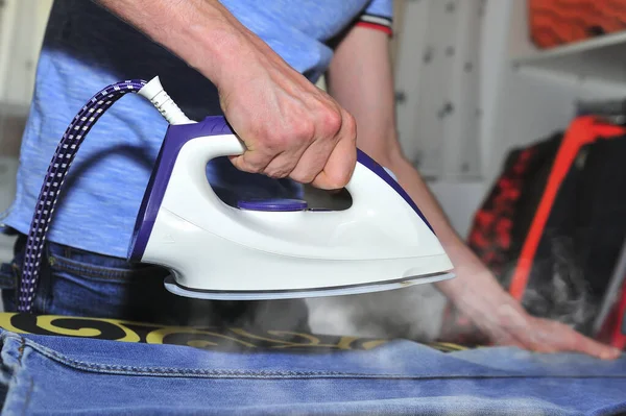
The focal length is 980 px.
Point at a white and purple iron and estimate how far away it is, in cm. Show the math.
Position in the image: (247, 227)
Edge pixels: (44, 180), (451, 265)
Size in pixels = √((451 - 44)² + (265 - 180)²) = 416 px
Actual size ≈ 33.1 cm
Distance from the camera = focal length · actual size / size in pixels = 980 · 33.1 / 416 = 78.0 cm
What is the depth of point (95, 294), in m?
0.909
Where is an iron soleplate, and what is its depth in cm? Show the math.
Position in the image: (302, 291)
Edge pixels: (170, 291), (452, 276)
Size in pixels = √((452 - 170)² + (291 - 276)²) = 282 px
Actual size ≈ 22.4 cm
Distance from the camera = focal length · actual size / size in pixels = 980 · 22.4 / 282 = 77.8 cm
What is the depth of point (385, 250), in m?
0.813
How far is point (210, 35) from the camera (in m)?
0.702
